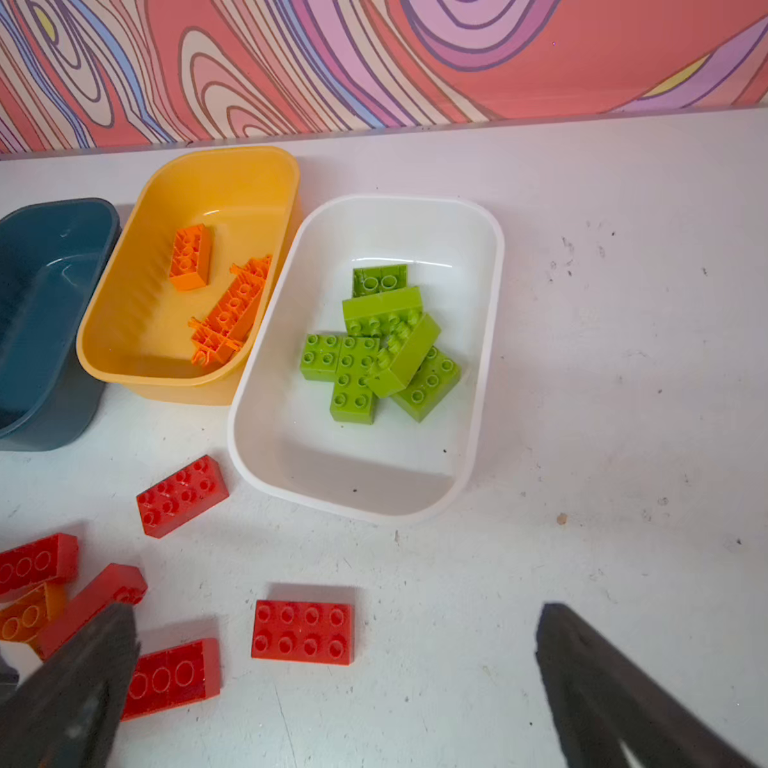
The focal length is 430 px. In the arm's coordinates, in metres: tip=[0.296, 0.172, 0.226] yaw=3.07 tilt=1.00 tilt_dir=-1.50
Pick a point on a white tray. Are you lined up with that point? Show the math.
White tray: at (404, 206)
Where the gripper would land if lowered straight down: (397, 636)
Gap right in the image ≈ 0.035 m
Gap up in the image ≈ 0.290 m
Image right, in the arm's axes = (cos(yaw), sin(yaw)) = (cos(3.07), sin(3.07)) = (-0.997, 0.072)
Image up, in the arm's axes = (-sin(yaw), cos(yaw)) = (-0.072, -0.997)
Move = gap right · image right + gap up · image up = 0.035 · (-0.997, 0.072) + 0.290 · (-0.072, -0.997) = (-0.056, -0.287) m
Target = tip + move = (0.296, 0.172) + (-0.056, -0.287) = (0.240, -0.115) m
Length of the move = √((-0.056)² + (-0.287)²) = 0.292 m
Lined up (within 0.02 m)? 0.292 ≥ 0.02, so no
